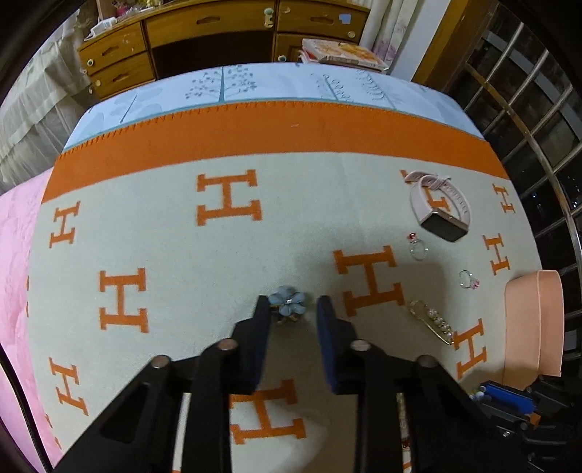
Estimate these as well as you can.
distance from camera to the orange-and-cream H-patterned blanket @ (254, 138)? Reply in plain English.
The depth of the orange-and-cream H-patterned blanket @ (254, 138) is 175 millimeters.
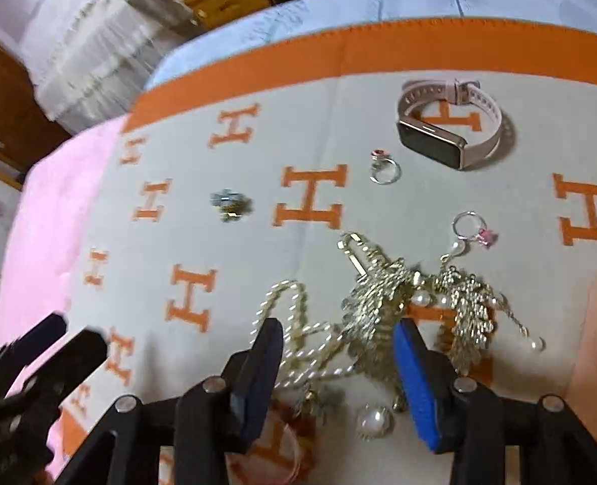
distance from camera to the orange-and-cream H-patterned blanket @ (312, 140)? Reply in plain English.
The depth of the orange-and-cream H-patterned blanket @ (312, 140) is 210 millimeters.
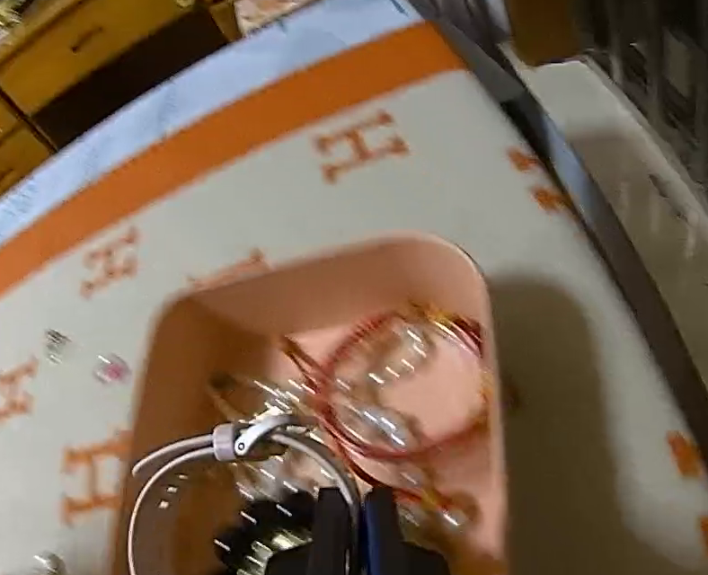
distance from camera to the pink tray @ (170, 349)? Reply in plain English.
The depth of the pink tray @ (170, 349) is 209 millimeters.
